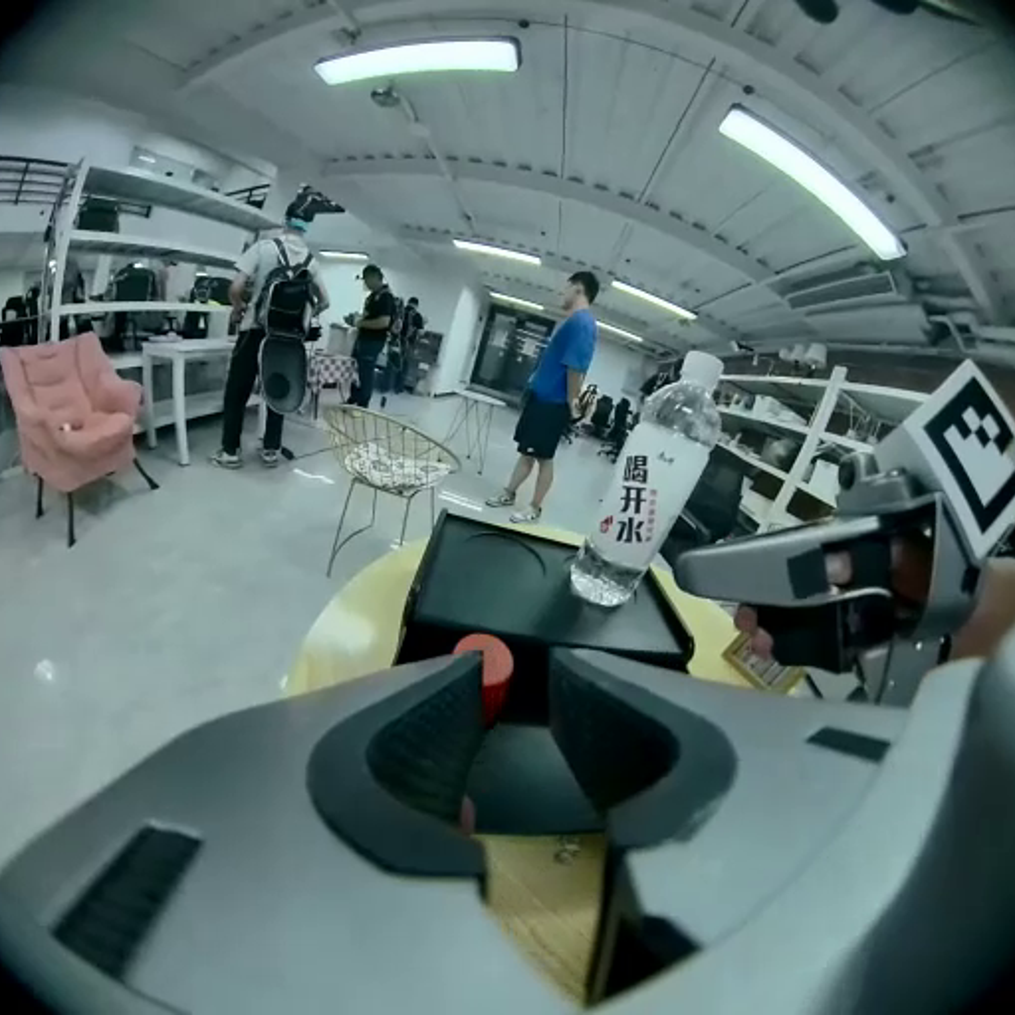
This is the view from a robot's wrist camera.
- Ignore everything else; how wide is the bottle at 661,462?
- 6.0 cm
- What distance separates the bottle at 661,462 from the camera?
- 19.9 cm
